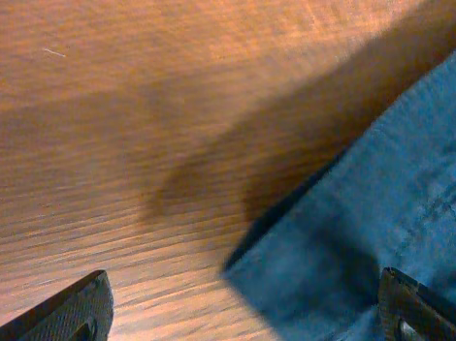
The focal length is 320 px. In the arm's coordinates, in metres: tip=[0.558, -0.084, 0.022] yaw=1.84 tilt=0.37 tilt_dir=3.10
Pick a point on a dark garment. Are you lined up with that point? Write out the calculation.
Dark garment: at (431, 203)
Going straight down, the gripper lands at: (236, 255)
Gap right in the picture ~ 0.080 m
Gap up in the picture ~ 0.019 m
Picture right, in the arm's axes = (cos(yaw), sin(yaw)) = (cos(1.84), sin(1.84)) = (-0.266, 0.964)
Picture up, in the arm's axes = (-sin(yaw), cos(yaw)) = (-0.964, -0.266)
Move = gap right * picture right + gap up * picture up = 0.080 * (-0.266, 0.964) + 0.019 * (-0.964, -0.266) = (-0.040, 0.072) m
Goal = tip + move = (0.558, -0.084) + (-0.040, 0.072) = (0.518, -0.012) m
Distance to move = sqrt((-0.040)**2 + 0.072**2) = 0.082 m
Lined up (within 0.02 m)? 0.082 >= 0.02, so no
